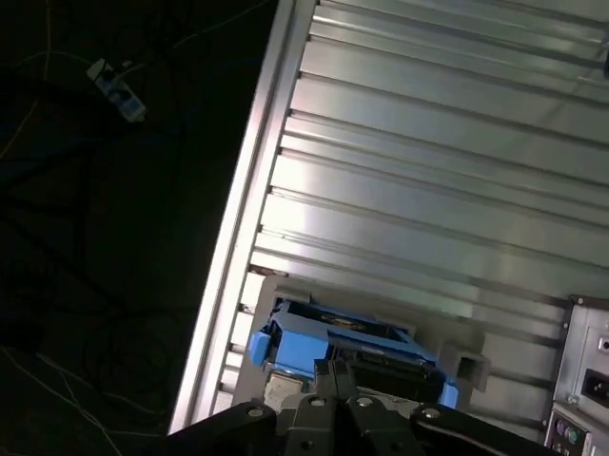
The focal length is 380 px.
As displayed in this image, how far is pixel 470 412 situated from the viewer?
0.358 metres

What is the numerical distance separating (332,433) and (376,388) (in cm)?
12.7

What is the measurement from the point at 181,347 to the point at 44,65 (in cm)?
103.7

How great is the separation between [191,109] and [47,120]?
0.478m

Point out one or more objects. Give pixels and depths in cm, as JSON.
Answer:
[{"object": "grey holder block", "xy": [467, 366], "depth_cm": 33.5}, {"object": "disk", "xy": [324, 334], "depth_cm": 22.3}, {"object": "ribbed table", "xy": [429, 189], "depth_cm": 36.9}]

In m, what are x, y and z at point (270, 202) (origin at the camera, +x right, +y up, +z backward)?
(-0.033, 0.030, -0.371)

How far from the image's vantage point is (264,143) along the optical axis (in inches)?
14.97

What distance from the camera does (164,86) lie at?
1.234 metres

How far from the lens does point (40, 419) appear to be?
1.207 m

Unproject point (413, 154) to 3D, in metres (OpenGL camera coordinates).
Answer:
(0.108, 0.078, -0.371)

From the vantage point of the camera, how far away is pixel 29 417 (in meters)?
1.208

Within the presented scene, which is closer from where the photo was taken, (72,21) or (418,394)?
(418,394)

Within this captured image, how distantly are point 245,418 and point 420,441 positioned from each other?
0.049 metres

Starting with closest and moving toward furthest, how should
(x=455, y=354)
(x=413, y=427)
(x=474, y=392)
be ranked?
(x=413, y=427), (x=455, y=354), (x=474, y=392)

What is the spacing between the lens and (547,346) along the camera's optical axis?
35.9cm

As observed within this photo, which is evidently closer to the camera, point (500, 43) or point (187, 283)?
point (500, 43)

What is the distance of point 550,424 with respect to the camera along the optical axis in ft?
1.117

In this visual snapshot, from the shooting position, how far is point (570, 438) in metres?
0.317
